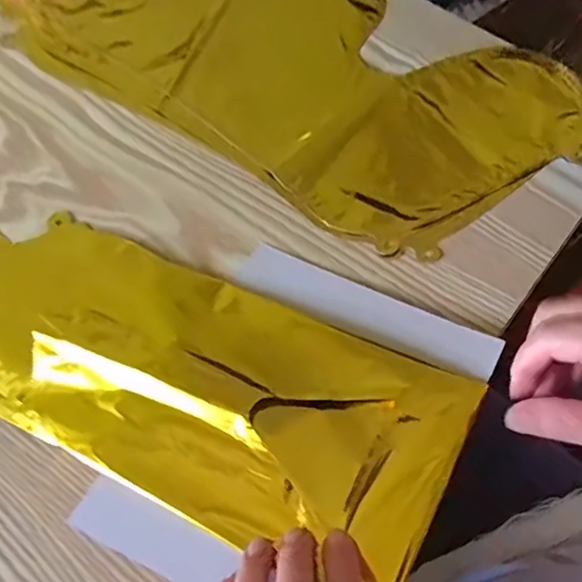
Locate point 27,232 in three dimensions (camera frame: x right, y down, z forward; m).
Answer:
(-0.161, -0.033, 0.407)

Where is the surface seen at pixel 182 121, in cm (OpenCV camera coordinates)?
(-7.1, -11.5, 44.4)

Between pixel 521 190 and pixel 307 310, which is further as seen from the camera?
pixel 521 190

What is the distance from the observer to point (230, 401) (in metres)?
0.32

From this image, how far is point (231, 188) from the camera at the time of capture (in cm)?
41.3

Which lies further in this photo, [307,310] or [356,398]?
[307,310]

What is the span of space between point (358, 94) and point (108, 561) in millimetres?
344

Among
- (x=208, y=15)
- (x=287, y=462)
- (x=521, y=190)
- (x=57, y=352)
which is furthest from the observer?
(x=208, y=15)

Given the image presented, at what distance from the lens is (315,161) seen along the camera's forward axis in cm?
41.3

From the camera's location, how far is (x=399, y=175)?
40.5 centimetres

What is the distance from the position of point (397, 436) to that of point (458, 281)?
0.11 m

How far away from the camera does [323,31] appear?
0.47 metres

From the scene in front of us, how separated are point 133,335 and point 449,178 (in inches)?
9.05

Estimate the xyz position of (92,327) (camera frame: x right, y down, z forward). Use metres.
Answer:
(-0.107, 0.022, 0.347)

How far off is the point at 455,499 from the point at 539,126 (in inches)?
12.22

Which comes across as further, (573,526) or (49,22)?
(49,22)

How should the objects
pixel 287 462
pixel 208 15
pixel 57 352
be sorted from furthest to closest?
pixel 208 15
pixel 57 352
pixel 287 462

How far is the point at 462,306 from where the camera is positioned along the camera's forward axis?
1.156 ft

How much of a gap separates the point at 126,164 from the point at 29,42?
0.467 feet

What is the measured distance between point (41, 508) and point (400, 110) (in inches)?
13.45

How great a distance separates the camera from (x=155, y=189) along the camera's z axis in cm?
41.5

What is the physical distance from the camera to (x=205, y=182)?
416 mm

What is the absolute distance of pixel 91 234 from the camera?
0.40m
